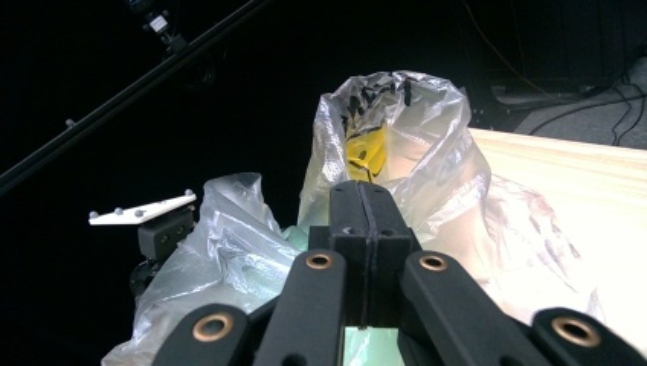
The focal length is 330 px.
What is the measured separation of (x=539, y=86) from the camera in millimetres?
1423

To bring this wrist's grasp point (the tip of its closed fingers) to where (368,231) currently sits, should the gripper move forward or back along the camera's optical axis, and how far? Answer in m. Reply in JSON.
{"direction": "back", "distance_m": 0.031}

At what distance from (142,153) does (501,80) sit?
145.6 cm

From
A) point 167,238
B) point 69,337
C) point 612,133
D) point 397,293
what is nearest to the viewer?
point 397,293

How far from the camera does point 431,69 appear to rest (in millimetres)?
1386

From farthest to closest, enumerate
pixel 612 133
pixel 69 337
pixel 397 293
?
pixel 612 133 > pixel 69 337 > pixel 397 293

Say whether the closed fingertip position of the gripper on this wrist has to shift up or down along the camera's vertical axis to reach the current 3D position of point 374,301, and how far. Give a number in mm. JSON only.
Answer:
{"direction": "down", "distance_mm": 22}

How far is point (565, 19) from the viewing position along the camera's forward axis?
122.7 centimetres

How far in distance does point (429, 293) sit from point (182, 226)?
288 millimetres

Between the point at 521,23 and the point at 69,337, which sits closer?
the point at 69,337

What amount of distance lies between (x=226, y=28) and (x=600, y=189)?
3.063 ft

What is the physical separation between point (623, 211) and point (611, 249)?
0.053m

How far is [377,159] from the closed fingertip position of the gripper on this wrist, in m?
0.065

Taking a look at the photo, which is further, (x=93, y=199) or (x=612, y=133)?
(x=612, y=133)

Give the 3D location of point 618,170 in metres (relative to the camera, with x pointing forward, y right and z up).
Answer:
(0.396, 0.356, 0.015)

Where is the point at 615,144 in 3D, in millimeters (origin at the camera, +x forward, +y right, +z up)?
(1163, 1034, 137)

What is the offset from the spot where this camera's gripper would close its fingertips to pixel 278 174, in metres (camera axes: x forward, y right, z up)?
(1.074, -0.167, 0.035)

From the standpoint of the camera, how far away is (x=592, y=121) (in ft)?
4.232

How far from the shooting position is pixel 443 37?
1.368 metres

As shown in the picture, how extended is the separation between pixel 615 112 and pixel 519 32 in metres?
0.473

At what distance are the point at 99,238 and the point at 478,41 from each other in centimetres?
157.9

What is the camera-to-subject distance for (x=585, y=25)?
121.9 cm

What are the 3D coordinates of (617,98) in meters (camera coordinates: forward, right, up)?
(1.303, 1.164, 0.334)

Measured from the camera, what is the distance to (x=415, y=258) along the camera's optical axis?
72mm

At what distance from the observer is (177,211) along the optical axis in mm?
314

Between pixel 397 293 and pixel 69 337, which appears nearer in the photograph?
pixel 397 293

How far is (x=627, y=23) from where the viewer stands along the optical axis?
118.5cm
